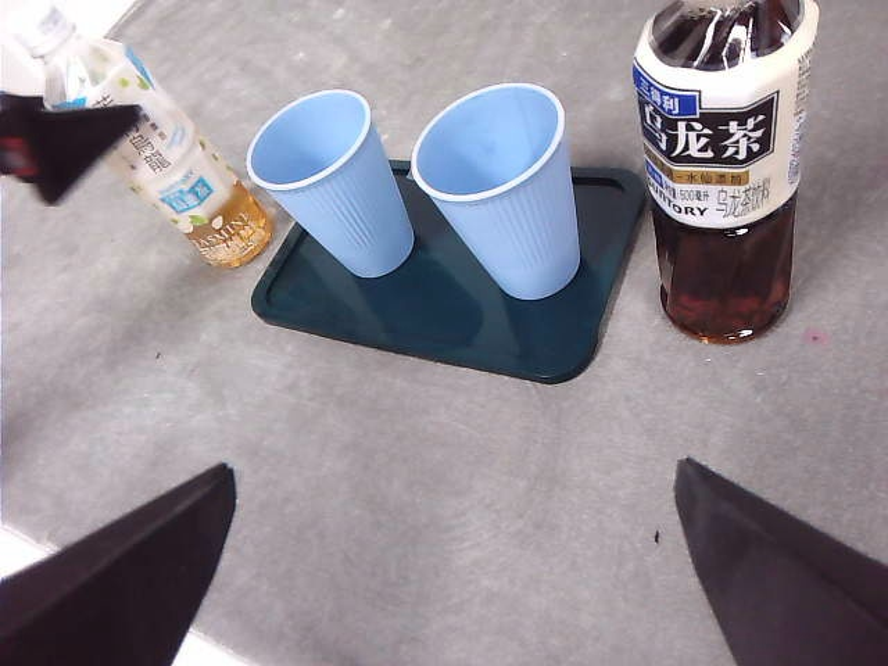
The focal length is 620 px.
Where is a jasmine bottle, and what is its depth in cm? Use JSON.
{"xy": [182, 167], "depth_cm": 43.4}
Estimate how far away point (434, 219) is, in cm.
46.1
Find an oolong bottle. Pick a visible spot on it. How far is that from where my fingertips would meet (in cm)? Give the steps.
Where the fingertips would meet: pixel (460, 481), depth ≈ 12.3 cm
Oolong bottle: pixel (722, 167), depth ≈ 23.5 cm
Forward = object depth − fingertip depth = 23.5 − 12.3 = 11.2 cm
Right of the fingertips ≈ 9.9 cm
Down from the fingertips ≈ -9.1 cm
Distance = √(forward² + right² + down²) = √(11.2² + 9.9² + (-9.1)²) = 17.5 cm
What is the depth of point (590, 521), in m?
0.313
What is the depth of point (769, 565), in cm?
9.1
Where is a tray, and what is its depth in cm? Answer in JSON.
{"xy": [444, 312], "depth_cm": 41.2}
